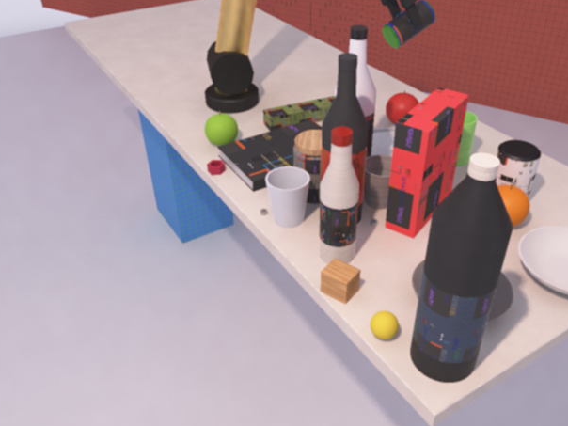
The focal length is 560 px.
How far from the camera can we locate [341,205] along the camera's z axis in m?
0.84

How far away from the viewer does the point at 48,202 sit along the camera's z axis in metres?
2.71

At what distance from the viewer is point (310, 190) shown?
103.2 cm

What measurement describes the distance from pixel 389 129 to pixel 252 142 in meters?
0.32

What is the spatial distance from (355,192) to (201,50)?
1064 millimetres

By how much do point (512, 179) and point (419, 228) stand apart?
0.628 feet

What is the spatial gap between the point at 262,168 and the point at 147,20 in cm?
112.3

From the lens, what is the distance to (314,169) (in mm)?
1005

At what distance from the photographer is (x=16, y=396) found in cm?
183.4

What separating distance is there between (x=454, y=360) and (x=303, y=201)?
0.39 metres

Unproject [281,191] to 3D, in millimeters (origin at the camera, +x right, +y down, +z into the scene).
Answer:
(-4, -36, 940)

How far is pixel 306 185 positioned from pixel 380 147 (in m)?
0.33

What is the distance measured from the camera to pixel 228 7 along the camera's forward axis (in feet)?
4.12

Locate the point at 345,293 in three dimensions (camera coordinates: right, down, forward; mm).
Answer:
(92, 120, 831)

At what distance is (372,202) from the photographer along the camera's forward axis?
1032mm

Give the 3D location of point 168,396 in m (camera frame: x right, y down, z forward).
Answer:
(-0.369, 0.588, 1.816)

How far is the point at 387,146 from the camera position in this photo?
1220 millimetres

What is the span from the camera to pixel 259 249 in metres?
2.39
